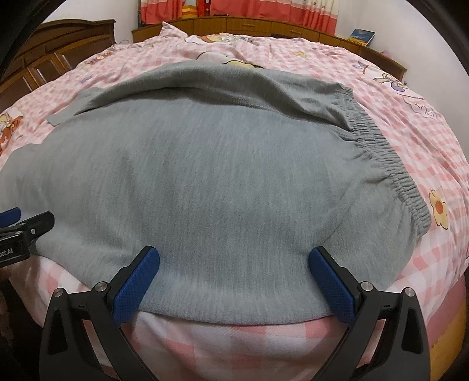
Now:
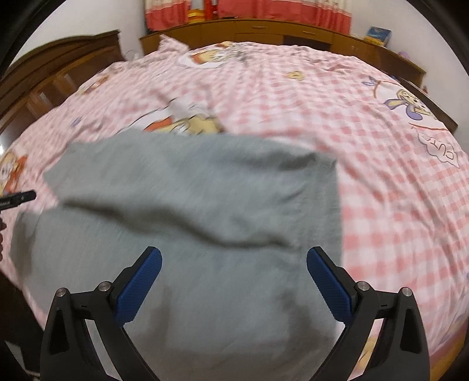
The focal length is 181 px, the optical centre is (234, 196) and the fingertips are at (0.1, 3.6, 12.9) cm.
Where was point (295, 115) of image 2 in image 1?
[312, 71]
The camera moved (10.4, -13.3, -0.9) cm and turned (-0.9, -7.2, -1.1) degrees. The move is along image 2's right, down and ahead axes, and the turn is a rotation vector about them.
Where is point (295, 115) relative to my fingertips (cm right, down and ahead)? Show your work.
Match in image 1: (312, 71)
Lens distortion: too large to triangulate
Depth by eye ≈ 27.9 cm
Right of the camera ≈ 10.7 cm
Down from the camera ≈ -14.2 cm
Offset = (right, down, depth) − fingertips = (10.7, -14.2, 27.9) − (0.1, 3.6, 12.9) = (10.6, -17.8, 15.0) cm
Would closing now pinch that exact spot? no
